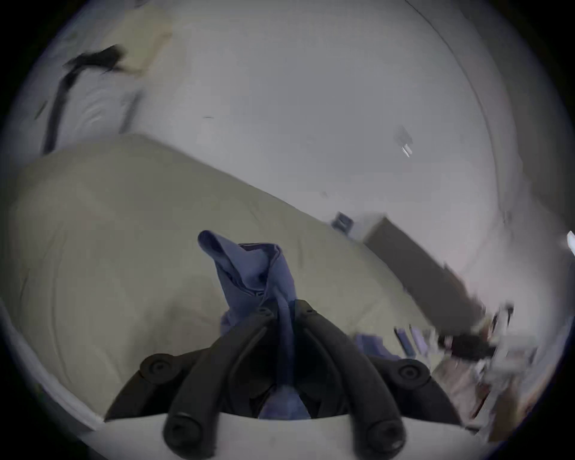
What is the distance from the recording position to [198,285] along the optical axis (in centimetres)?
29.3

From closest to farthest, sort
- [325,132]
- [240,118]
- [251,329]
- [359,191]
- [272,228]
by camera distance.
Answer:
[251,329] < [272,228] < [240,118] < [325,132] < [359,191]

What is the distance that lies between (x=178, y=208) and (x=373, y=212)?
4.802ft

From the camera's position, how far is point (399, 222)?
5.004 ft

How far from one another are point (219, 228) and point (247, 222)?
0.460ft

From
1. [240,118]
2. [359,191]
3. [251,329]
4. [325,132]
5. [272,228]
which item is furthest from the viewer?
[359,191]

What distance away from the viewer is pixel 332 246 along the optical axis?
35.04 inches

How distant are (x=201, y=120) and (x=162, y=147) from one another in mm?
296

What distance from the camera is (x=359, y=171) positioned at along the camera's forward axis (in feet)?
3.888

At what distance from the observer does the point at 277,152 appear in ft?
3.387

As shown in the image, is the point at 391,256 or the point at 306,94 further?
the point at 391,256

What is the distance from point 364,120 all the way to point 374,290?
1.131 metres

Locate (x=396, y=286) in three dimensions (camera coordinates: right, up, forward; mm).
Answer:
(653, -334, 855)

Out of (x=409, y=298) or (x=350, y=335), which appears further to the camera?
(x=409, y=298)

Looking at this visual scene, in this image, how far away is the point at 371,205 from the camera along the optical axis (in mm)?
1364

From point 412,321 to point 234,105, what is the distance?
1564 millimetres

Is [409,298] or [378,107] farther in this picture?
[378,107]

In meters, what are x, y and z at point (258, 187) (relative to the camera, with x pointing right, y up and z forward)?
(-0.202, 0.293, 1.130)

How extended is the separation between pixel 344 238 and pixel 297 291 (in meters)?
0.815

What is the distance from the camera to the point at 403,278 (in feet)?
3.031

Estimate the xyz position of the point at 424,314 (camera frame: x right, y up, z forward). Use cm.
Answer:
(78.2, -48.1, 68.2)

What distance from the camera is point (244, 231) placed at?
54.5 cm

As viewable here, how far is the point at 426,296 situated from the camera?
730 millimetres
